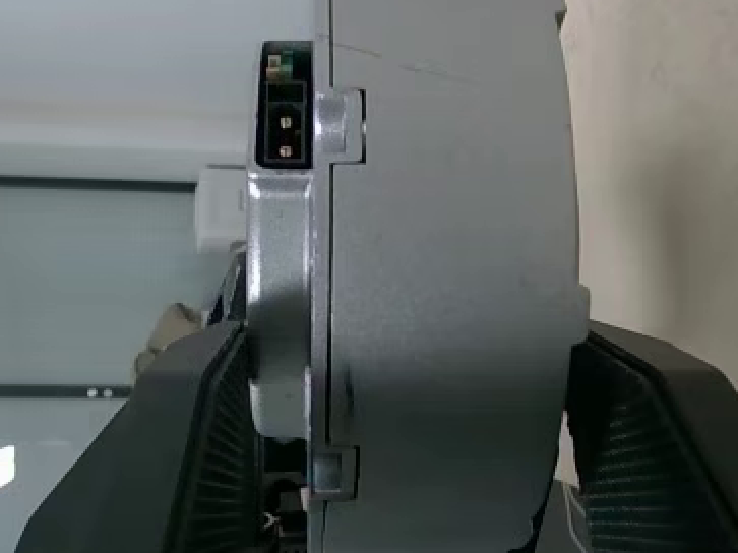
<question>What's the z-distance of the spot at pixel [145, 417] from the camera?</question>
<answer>2.8 inches.</answer>
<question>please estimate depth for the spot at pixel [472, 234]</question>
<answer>3.4 inches.</answer>
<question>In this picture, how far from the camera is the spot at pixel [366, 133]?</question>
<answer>3.5 inches.</answer>
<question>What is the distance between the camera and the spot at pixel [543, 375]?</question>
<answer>3.4 inches.</answer>
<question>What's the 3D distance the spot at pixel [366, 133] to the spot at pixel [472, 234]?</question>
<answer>0.6 inches.</answer>
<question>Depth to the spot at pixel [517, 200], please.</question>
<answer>3.5 inches.</answer>
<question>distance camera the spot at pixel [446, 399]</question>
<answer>3.4 inches.</answer>
